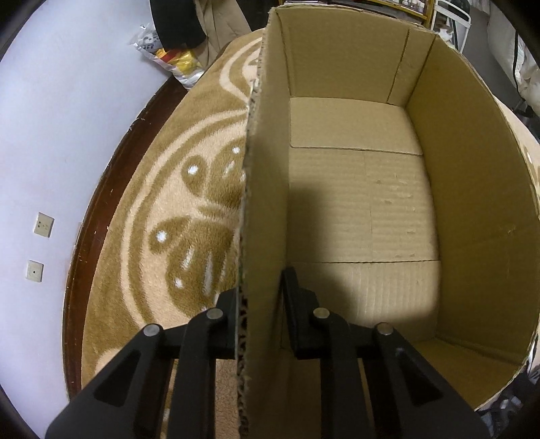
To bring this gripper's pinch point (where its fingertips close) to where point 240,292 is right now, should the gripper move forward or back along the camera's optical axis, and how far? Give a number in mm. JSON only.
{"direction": "back", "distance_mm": 71}

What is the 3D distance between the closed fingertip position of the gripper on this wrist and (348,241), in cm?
6.4

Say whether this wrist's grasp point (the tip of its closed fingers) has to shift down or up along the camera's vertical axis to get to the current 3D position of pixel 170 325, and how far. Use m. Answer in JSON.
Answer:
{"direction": "down", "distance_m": 0.063}

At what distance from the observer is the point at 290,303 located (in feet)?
0.272

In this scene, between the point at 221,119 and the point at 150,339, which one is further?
the point at 221,119

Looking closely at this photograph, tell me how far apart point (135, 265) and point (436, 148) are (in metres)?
0.309

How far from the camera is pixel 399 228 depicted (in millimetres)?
141

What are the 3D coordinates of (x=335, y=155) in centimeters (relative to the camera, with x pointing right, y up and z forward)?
(5.8, 5.5, 16.6)

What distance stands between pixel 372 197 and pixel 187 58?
1005 millimetres

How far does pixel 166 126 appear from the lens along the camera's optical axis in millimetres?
249

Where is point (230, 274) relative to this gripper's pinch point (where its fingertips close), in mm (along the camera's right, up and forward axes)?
(-30, -9, 31)

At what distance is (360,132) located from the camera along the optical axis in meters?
0.167

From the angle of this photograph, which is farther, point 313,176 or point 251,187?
point 313,176

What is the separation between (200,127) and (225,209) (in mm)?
121

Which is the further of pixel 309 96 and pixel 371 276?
pixel 309 96

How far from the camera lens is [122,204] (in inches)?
8.65

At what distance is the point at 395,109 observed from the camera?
166 millimetres

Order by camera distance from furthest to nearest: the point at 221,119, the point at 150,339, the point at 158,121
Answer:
the point at 158,121
the point at 221,119
the point at 150,339

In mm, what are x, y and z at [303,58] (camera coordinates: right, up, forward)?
(31, 139, 137)

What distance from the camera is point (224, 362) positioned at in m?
0.140

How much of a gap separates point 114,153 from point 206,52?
25.47 inches

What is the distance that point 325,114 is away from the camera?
17.7cm

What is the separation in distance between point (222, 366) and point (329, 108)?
0.254m

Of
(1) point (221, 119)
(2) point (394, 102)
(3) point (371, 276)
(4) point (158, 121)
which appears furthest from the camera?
(4) point (158, 121)

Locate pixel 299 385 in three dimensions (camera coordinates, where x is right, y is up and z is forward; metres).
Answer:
(0.025, -0.124, 0.119)

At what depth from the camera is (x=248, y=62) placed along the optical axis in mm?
265
